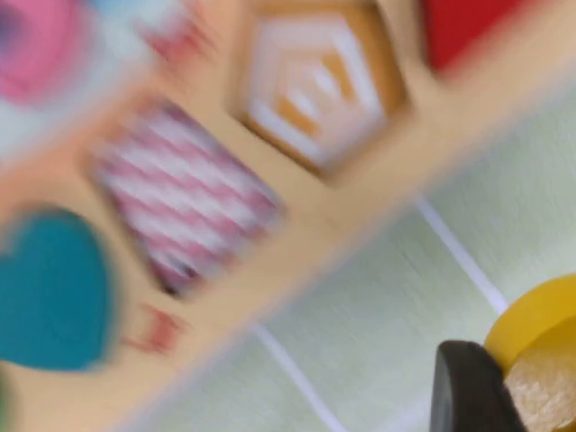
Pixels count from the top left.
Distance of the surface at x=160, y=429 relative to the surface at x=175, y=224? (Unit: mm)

53 mm.

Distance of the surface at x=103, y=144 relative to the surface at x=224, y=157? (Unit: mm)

28 mm.

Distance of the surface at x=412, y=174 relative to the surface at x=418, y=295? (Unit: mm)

29 mm.

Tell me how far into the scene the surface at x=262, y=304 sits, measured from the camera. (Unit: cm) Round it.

17 cm.

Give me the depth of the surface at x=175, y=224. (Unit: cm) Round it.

16 cm.

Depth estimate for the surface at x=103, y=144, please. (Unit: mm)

160 mm.

